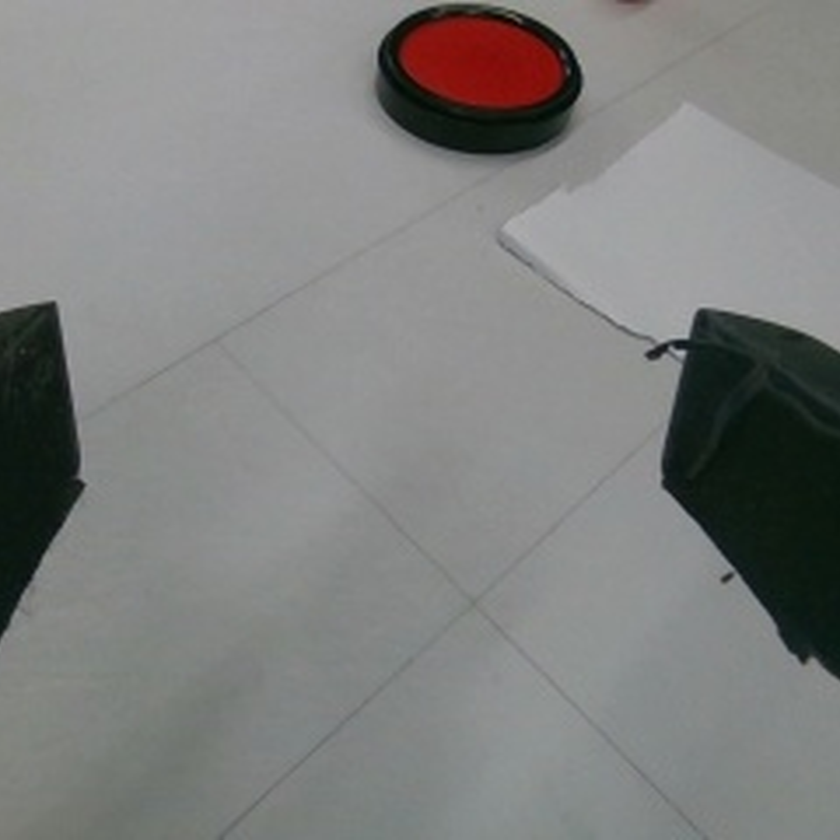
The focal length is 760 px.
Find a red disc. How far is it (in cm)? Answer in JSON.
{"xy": [474, 57], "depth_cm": 25.6}
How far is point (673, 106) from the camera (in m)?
0.268
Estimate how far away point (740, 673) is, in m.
0.158
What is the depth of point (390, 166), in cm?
24.2
